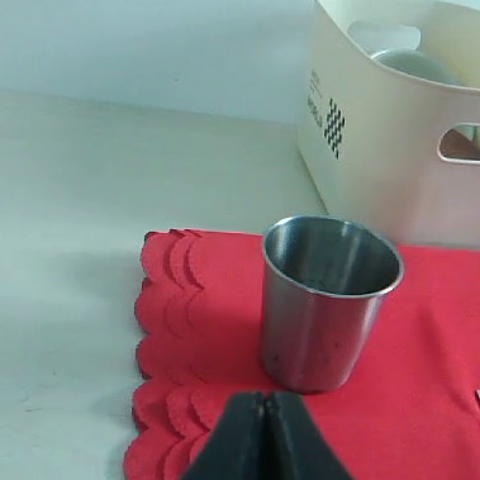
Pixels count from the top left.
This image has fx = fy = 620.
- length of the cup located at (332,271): 4 in
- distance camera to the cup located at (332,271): 14 in
